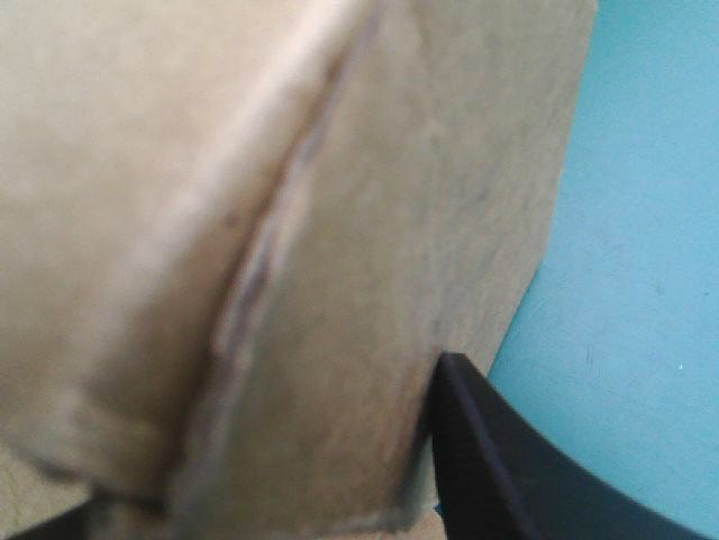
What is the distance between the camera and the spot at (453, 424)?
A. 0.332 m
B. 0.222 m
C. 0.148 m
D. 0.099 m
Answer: D.
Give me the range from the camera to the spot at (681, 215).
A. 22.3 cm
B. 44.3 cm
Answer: A.
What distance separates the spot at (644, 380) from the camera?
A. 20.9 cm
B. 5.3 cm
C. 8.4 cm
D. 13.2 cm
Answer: A.
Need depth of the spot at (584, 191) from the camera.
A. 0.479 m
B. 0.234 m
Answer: B.
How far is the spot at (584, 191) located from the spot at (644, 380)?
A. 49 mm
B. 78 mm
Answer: B.
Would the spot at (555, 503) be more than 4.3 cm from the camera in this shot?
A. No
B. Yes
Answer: B.
